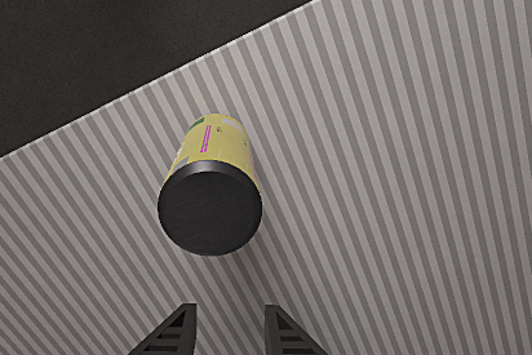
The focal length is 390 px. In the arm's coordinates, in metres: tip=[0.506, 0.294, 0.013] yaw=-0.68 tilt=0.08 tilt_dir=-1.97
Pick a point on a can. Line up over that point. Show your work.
Can: at (212, 189)
Where the gripper would land: (229, 213)
Error right in the image ≈ -0.009 m
Error up in the image ≈ 0.012 m
Image right, in the arm's axes = (cos(yaw), sin(yaw)) = (cos(-0.68), sin(-0.68)) = (0.778, -0.629)
Image up, in the arm's axes = (-sin(yaw), cos(yaw)) = (0.629, 0.778)
Move = error right × image right + error up × image up = -0.009 × (0.778, -0.629) + 0.012 × (0.629, 0.778) = (0.001, 0.015) m
Goal = tip + move = (0.506, 0.294) + (0.001, 0.015) = (0.507, 0.309) m
Length of the move = √(0.001² + 0.015²) = 0.015 m
Already lined up (within 0.02 m)? 0.015 < 0.02, so yes
